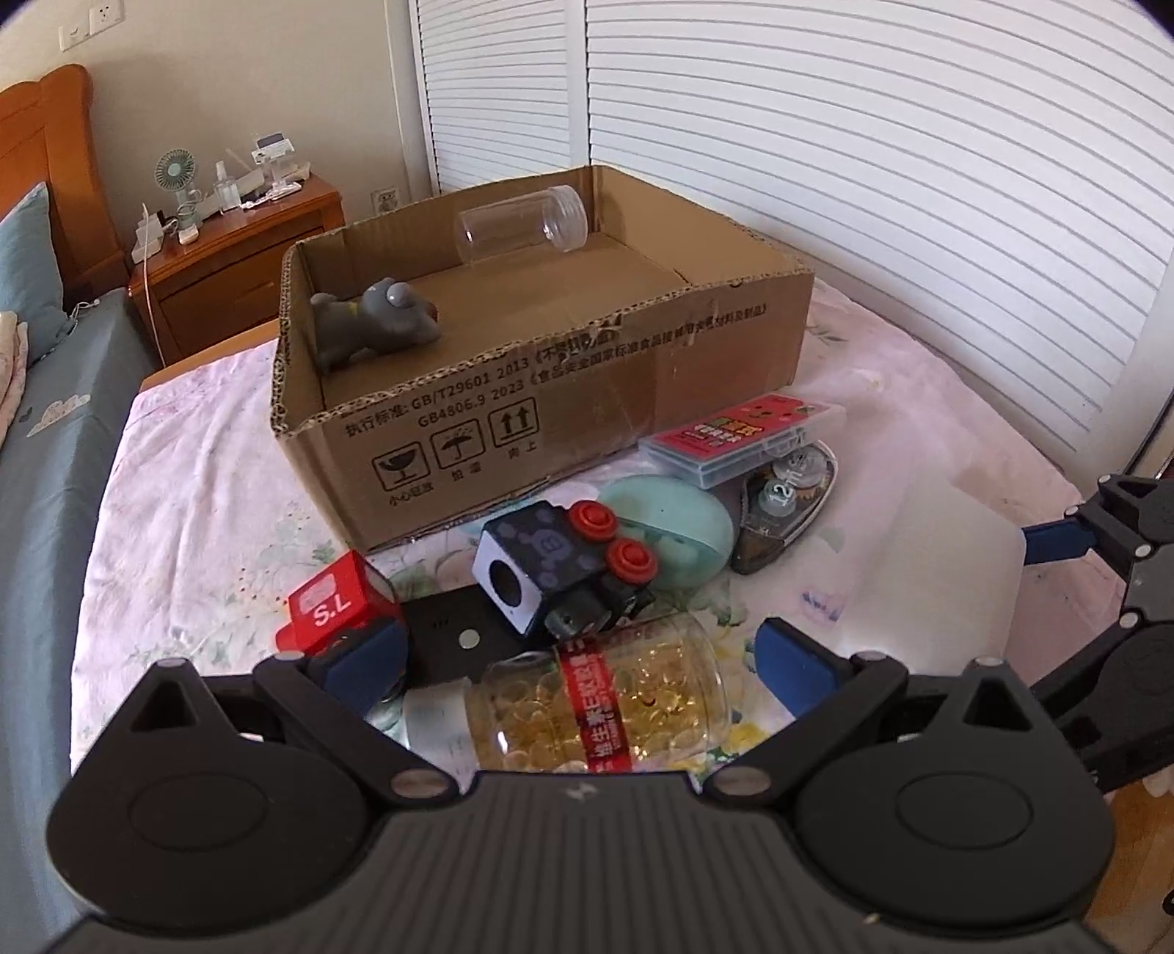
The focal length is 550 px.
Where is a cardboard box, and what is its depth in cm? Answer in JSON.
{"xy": [558, 382], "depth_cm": 21.4}
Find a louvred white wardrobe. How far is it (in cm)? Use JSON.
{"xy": [881, 184], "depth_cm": 39.8}
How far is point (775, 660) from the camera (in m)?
0.122
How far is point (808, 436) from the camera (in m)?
0.234
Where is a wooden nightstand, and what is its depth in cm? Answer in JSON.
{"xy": [243, 250], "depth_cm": 84.2}
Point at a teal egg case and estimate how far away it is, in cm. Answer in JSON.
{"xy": [676, 529], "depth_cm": 20.7}
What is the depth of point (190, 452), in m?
0.287
